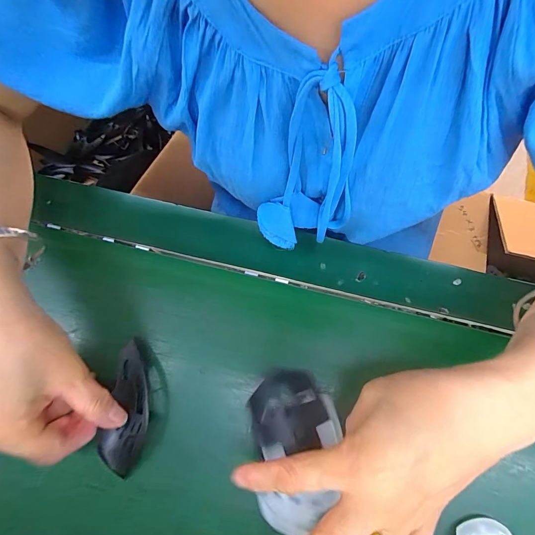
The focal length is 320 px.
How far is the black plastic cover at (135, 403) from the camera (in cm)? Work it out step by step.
Edge pixels: (145, 345), (111, 472)
Actual size ≈ 10.4 cm
Size in the image = √((145 − 111)² + (472 − 345)²) = 131 px
Distance from the camera = focal length × actual size ÷ size in the image = 320 × 10.4 ÷ 131 = 25.4 cm
